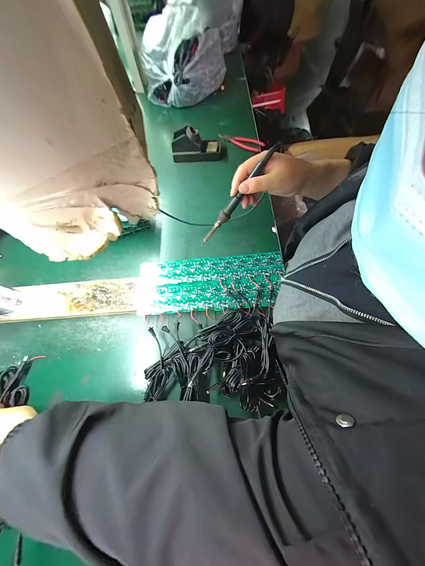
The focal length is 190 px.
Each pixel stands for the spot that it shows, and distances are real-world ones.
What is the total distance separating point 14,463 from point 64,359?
0.229 metres

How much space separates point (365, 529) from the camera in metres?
0.092

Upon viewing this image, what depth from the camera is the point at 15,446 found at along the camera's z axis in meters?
0.213

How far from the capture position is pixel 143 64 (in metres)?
0.616

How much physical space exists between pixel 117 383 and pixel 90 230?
355 mm

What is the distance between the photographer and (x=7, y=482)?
0.613 ft

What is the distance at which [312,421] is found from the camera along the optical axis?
0.458ft

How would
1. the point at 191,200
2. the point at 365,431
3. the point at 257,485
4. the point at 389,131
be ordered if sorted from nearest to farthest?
1. the point at 389,131
2. the point at 365,431
3. the point at 257,485
4. the point at 191,200

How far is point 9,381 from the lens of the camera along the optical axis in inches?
14.59

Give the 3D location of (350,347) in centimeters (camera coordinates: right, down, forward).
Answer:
(11.9, 5.5, 16.6)

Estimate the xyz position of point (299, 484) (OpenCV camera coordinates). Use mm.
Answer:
(56, 129, 123)

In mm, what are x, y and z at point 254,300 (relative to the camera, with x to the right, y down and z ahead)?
(90, 36, 409)

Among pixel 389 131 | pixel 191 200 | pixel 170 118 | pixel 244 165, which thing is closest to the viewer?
pixel 389 131

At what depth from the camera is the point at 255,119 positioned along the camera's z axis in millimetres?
1069

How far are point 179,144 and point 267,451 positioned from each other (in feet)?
2.336

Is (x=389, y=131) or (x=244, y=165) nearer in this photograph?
(x=389, y=131)

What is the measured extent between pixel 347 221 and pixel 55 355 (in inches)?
22.75

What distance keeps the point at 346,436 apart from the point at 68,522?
246 mm

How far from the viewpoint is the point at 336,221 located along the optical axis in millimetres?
271

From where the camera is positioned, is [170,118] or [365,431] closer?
[365,431]

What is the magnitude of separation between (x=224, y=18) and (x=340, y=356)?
1.857m

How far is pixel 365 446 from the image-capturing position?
0.353 feet

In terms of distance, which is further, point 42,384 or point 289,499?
point 42,384
